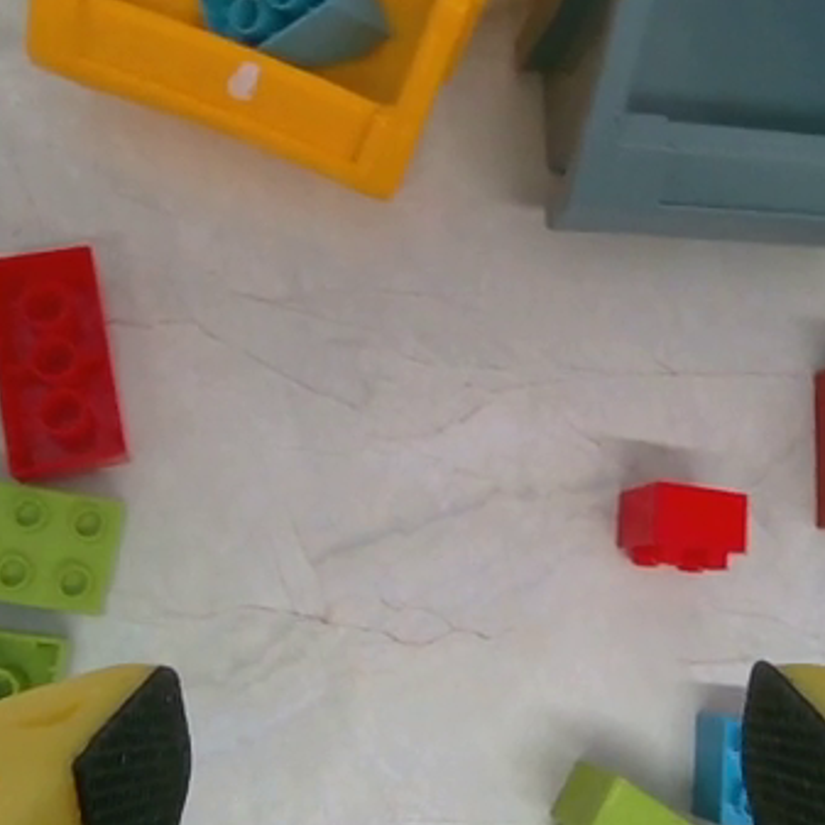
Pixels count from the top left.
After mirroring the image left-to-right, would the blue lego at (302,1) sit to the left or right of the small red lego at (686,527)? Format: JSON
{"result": "right"}
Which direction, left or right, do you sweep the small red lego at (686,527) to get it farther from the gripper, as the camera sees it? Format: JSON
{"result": "right"}
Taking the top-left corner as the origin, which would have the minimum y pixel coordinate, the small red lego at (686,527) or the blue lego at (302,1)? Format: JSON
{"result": "the blue lego"}
